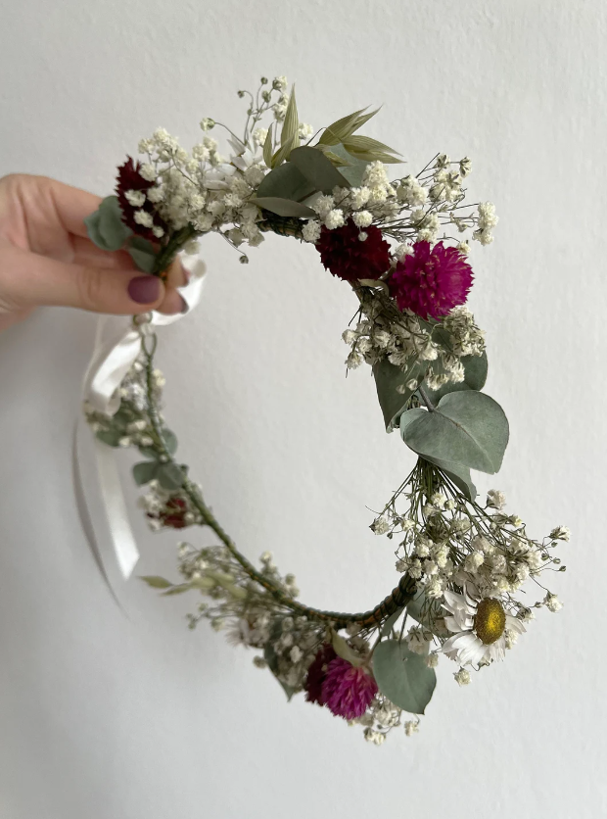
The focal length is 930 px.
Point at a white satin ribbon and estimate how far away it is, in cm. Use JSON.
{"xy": [109, 403], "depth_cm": 42.0}
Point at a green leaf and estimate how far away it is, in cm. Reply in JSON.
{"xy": [459, 431], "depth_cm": 29.7}
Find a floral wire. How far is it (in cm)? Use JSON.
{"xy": [225, 537], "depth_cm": 42.7}
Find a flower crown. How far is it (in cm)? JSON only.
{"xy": [408, 380], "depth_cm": 28.7}
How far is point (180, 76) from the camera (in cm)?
39.6
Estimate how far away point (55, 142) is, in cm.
41.0
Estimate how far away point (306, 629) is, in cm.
38.6
